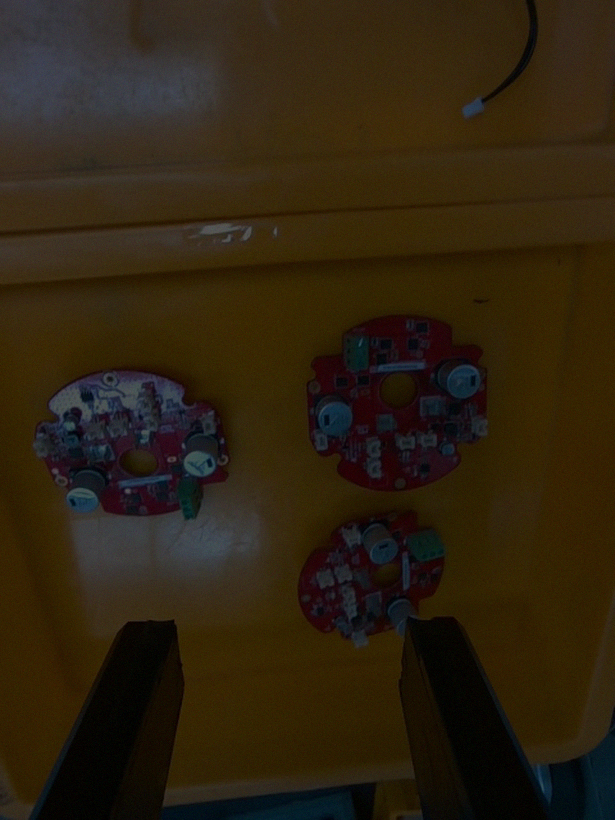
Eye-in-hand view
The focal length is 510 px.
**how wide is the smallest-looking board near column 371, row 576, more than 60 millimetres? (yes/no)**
yes

